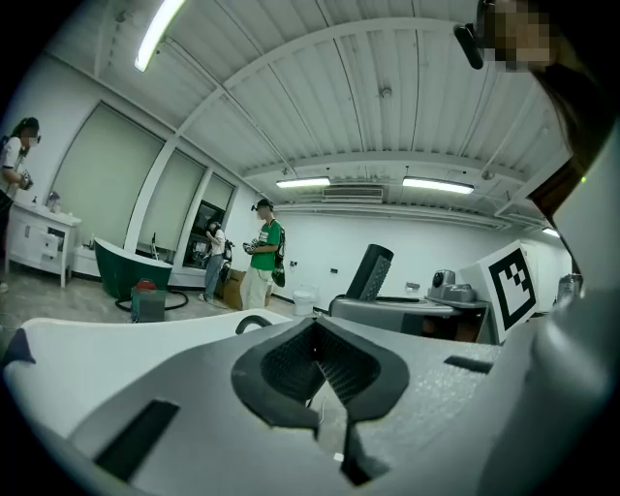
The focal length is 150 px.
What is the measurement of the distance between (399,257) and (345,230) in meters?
1.46

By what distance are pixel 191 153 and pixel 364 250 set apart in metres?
4.33

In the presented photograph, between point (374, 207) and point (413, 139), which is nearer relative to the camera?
point (413, 139)

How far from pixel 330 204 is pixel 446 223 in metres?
2.84

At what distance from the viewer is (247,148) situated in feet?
7.85

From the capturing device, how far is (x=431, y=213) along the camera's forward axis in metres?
2.54

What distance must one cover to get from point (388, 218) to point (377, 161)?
1726mm

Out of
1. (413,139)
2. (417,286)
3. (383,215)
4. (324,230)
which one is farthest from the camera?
(324,230)

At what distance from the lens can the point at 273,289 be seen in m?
4.05

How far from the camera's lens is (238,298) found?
2.40m

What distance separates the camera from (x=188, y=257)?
2.56 m

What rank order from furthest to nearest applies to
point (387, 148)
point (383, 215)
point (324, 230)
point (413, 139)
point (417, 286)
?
1. point (324, 230)
2. point (383, 215)
3. point (417, 286)
4. point (387, 148)
5. point (413, 139)

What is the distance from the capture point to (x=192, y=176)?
7.697 ft

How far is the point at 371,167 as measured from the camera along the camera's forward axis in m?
2.34

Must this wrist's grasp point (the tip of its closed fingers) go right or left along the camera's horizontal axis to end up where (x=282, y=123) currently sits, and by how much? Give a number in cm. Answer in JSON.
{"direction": "left", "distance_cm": 43.6}

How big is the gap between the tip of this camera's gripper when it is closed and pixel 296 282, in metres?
3.86

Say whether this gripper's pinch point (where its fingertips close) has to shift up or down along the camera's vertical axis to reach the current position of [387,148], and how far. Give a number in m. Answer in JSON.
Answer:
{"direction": "up", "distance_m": 1.553}

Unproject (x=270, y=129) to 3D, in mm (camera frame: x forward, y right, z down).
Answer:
(1899, -637, -1851)

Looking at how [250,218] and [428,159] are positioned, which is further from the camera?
[250,218]

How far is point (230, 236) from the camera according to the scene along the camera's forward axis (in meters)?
3.31

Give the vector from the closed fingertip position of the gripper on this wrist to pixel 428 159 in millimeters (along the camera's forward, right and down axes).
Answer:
(1484, 1699, -1322)

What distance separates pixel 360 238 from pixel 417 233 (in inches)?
53.04

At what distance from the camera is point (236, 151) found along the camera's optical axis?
2.49 m

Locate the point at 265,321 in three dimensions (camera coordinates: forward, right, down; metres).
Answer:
(0.346, -0.117, 0.194)

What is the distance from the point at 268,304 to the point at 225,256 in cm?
146.0

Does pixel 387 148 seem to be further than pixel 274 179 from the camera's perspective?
No

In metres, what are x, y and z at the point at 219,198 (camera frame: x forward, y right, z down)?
(3.061, -2.188, -1.154)
